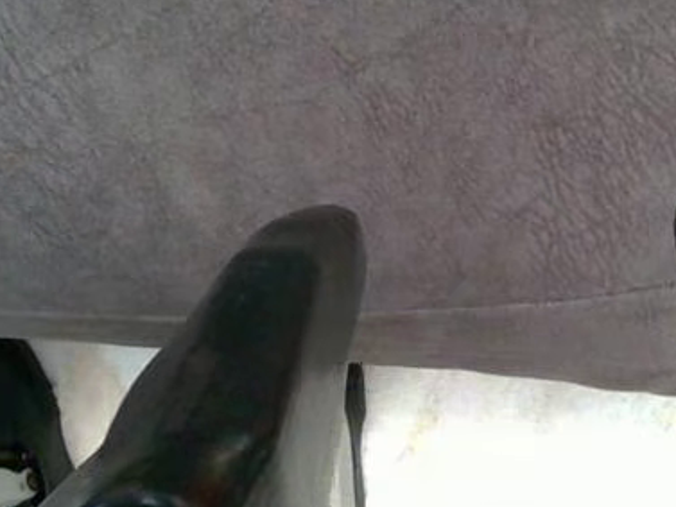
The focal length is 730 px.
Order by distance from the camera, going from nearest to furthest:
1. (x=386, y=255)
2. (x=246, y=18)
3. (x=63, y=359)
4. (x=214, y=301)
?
1. (x=214, y=301)
2. (x=246, y=18)
3. (x=386, y=255)
4. (x=63, y=359)

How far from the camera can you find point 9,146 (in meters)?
0.22

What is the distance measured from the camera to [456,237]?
236 mm

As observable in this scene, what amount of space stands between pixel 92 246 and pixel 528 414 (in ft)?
1.59

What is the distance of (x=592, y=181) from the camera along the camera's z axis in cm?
22.4

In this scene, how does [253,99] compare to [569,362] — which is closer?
[253,99]

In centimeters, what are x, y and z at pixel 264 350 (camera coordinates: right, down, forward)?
(-0.6, 0.8, 6.4)

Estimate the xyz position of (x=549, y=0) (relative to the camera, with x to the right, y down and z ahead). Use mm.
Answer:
(62, -74, 202)

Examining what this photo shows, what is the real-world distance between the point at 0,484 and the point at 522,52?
2.037 feet

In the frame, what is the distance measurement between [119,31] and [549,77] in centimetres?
12.4

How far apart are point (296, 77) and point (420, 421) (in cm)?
48.8

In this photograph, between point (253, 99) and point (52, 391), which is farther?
point (52, 391)

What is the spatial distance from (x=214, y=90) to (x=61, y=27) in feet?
0.14

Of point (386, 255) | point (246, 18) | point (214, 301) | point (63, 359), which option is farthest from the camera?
point (63, 359)

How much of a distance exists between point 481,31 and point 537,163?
0.04 metres

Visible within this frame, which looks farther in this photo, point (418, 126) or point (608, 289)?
point (608, 289)

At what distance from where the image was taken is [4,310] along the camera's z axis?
0.960 feet

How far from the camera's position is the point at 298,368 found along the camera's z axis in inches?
2.55

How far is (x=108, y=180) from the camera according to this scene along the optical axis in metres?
0.23

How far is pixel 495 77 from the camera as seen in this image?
0.21m

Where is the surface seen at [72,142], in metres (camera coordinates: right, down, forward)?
(-0.077, -0.033, 0.221)

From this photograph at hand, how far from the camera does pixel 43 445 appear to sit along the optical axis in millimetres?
661

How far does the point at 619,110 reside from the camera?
0.21 metres
